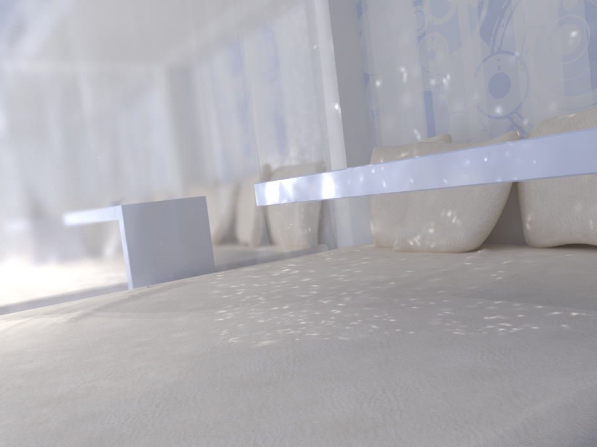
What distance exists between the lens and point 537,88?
94.3 inches

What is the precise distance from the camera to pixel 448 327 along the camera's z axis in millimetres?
1156

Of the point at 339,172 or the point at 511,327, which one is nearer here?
the point at 511,327

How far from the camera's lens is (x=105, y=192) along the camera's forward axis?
2465 millimetres

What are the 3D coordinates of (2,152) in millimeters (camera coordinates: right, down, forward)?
(-1144, -273, 2215)

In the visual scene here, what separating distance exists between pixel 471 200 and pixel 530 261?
48cm

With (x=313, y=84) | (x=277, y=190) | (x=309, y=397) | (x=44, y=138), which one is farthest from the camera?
(x=313, y=84)

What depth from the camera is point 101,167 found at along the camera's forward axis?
96.6 inches

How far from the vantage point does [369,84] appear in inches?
126

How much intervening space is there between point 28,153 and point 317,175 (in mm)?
1448

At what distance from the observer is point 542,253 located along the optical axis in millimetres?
1913

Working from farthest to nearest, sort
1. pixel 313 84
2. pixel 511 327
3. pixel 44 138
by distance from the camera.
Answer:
pixel 313 84 > pixel 44 138 > pixel 511 327

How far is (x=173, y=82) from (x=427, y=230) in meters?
1.33

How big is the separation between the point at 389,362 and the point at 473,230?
4.26 feet

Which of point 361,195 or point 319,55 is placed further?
point 319,55

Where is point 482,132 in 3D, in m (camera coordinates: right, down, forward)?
(0.84, -0.42, 2.64)

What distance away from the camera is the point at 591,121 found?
76.6 inches

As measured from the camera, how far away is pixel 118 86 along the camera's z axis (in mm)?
2473

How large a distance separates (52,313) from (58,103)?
0.92 metres

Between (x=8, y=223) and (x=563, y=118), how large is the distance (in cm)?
212

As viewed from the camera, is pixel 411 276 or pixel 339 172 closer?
pixel 339 172

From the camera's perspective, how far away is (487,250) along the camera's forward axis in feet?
7.04

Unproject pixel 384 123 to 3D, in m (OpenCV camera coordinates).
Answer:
(0.47, -0.54, 3.14)
